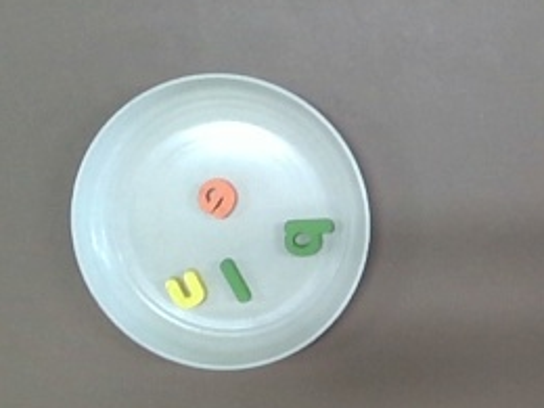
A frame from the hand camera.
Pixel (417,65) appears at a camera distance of 21 inches.
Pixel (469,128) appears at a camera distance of 21 inches.
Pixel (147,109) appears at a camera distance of 22 inches.
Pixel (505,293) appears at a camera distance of 21 inches.
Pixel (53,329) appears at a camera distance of 24 inches.
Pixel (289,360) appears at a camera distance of 23 inches.
